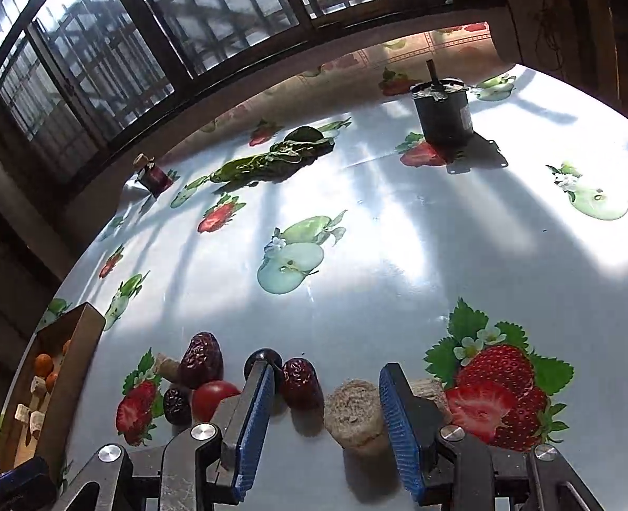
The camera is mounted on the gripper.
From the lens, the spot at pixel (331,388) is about 16.9 cm away.
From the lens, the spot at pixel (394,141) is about 35.4 cm away.
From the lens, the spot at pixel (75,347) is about 28.8 cm away.
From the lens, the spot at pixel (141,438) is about 19.5 cm away.
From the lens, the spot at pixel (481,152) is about 27.3 cm away.
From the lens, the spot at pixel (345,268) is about 23.6 cm away.
